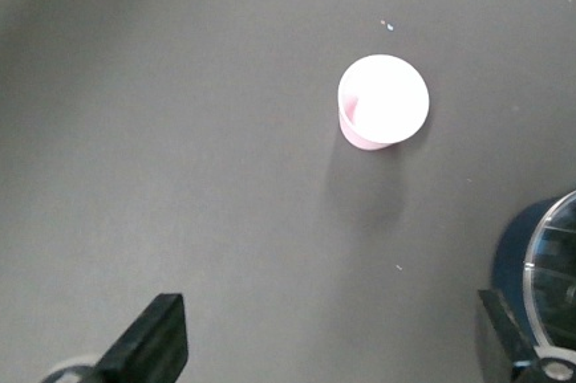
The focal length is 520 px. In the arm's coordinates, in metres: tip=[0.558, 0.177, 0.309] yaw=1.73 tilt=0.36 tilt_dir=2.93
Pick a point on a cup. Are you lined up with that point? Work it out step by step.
Cup: at (382, 94)
Going straight down, the gripper lands at: (309, 287)
Gap right in the picture ≈ 0.060 m
Gap up in the picture ≈ 0.161 m
Picture right, in the arm's axes = (cos(yaw), sin(yaw)) = (cos(1.73), sin(1.73)) = (-0.159, 0.987)
Picture up, in the arm's axes = (-sin(yaw), cos(yaw)) = (-0.987, -0.159)
Move = gap right × picture right + gap up × picture up = 0.060 × (-0.159, 0.987) + 0.161 × (-0.987, -0.159) = (-0.168, 0.034) m
Target = tip + move = (0.558, 0.177) + (-0.168, 0.034) = (0.390, 0.211) m
Length of the move = √((-0.168)² + 0.034²) = 0.171 m
Lined up (within 0.02 m)? 0.171 ≥ 0.02, so no
